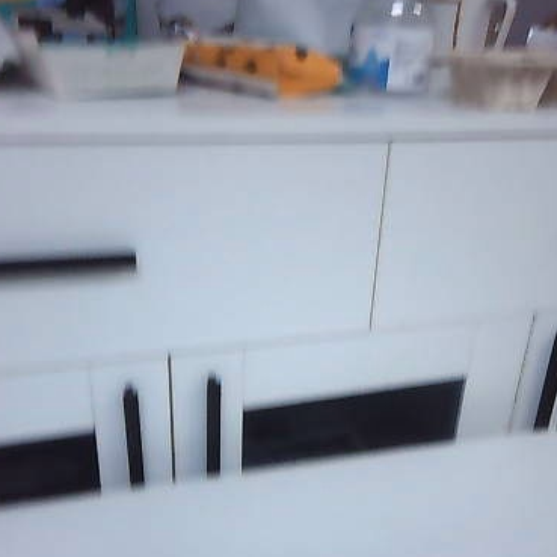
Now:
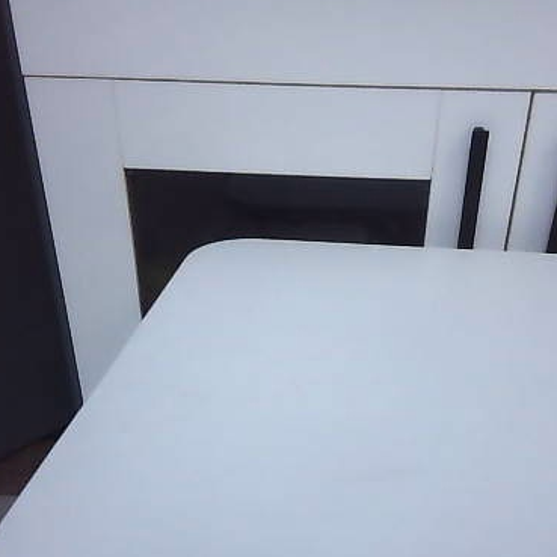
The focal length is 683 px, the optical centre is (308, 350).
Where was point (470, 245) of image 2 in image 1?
[140, 476]
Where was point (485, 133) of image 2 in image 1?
[134, 389]
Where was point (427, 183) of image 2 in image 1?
[92, 436]
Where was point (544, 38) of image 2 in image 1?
[169, 317]
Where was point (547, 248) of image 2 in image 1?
[207, 463]
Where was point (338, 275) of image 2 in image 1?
out of view
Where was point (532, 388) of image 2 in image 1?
out of view
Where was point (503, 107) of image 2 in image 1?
[146, 369]
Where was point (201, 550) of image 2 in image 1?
out of view
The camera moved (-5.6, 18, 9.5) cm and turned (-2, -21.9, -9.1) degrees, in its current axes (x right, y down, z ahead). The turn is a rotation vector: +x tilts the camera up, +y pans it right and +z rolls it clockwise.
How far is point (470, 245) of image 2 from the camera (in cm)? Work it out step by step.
In image 1: (140, 476)
Lens distortion: small
With the camera's turn undone = (140, 476) rotated by (2, 21.9, 9.1) degrees = (389, 442)
Parallax in y = 442 − 245 = 197 px
Pixels from centre = 442 − 350 = 92 px
Depth = (focal length × move down − pixels from centre × move ahead) / parallax = (683 × 18 − 92 × 9.5) / 197 = (12294 − 874) / 197 = 11420 / 197 = 58.0 cm
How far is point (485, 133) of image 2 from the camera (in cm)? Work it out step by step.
In image 1: (134, 389)
Lens distortion: small
With the camera's turn undone = (134, 389) rotated by (2, 21.9, 9.1) degrees = (396, 358)
Parallax in y = 358 − 133 = 225 px
Pixels from centre = 358 − 350 = 8 px
Depth = (focal length × move down − pixels from centre × move ahead) / parallax = (683 × 18 − 8 × 9.5) / 225 = (12294 − 76) / 225 = 12218 / 225 = 54.3 cm
